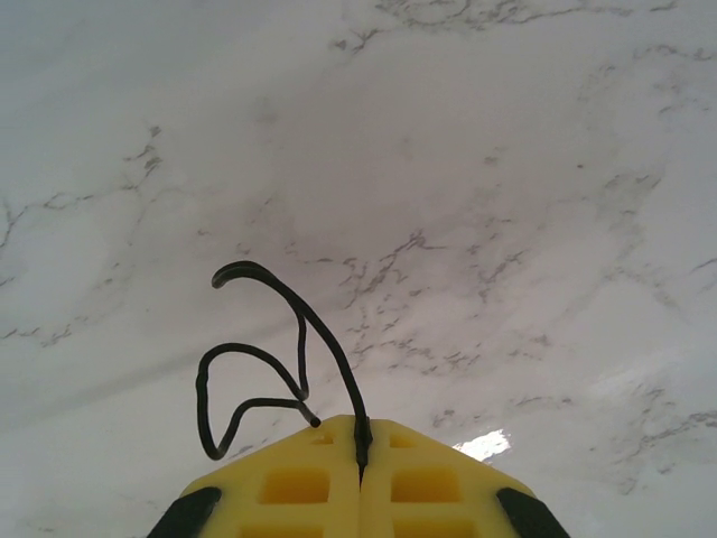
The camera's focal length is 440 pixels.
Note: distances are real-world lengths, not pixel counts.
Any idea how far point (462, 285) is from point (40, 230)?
5.5 inches.
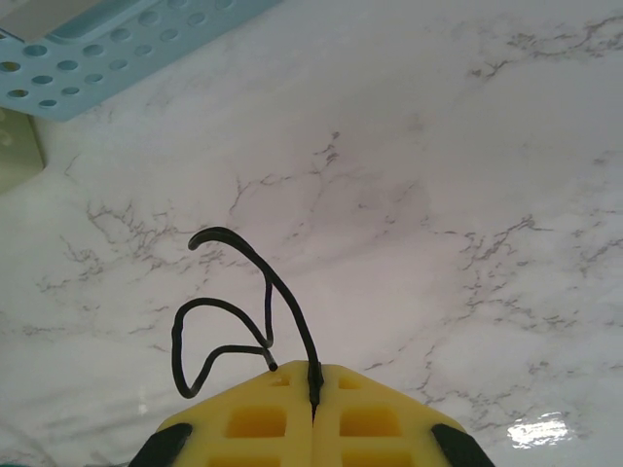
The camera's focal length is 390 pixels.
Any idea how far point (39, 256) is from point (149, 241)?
3.0 inches.
